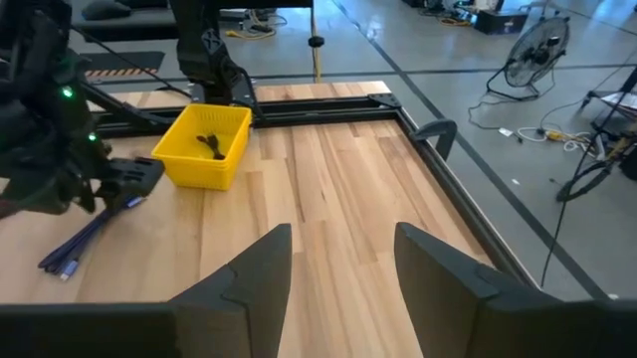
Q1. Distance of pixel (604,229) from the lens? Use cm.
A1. about 161 cm

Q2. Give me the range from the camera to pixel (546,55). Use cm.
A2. about 252 cm

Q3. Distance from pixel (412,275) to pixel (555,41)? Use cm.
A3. about 318 cm

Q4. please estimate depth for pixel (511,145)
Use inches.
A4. about 84 in

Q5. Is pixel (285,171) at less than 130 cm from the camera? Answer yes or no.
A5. yes

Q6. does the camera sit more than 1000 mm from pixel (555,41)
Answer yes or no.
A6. yes

